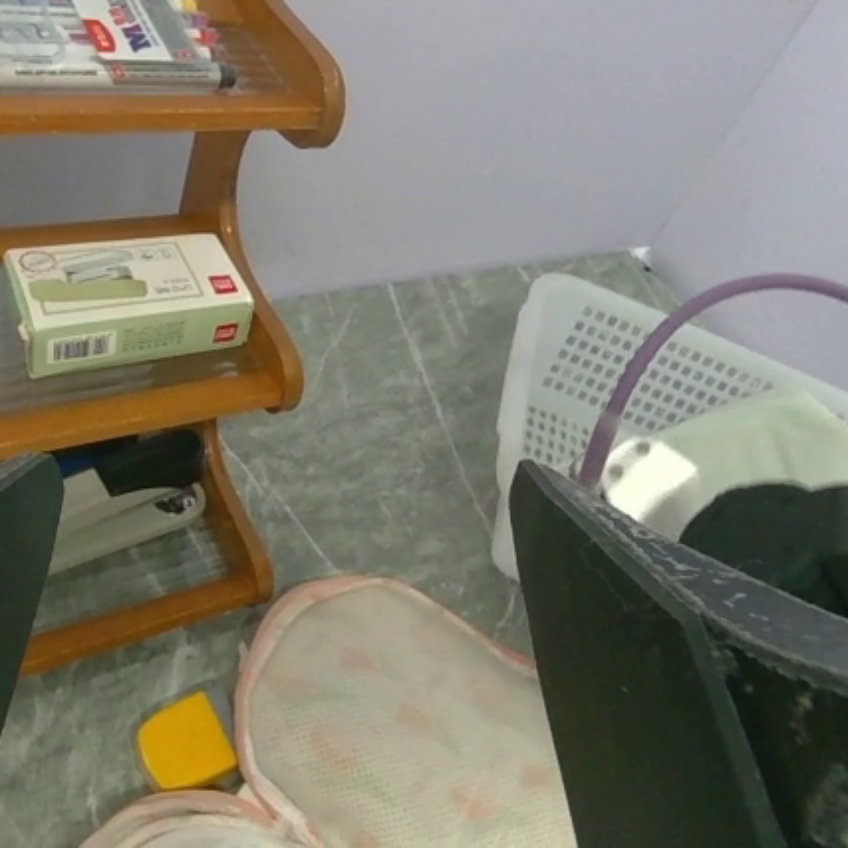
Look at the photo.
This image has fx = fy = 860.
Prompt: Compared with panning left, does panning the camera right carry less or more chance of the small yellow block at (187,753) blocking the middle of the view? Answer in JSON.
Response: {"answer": "less"}

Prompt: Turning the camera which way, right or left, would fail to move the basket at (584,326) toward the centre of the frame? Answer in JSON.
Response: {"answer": "left"}

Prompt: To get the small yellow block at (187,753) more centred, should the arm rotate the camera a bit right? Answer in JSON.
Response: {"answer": "no"}

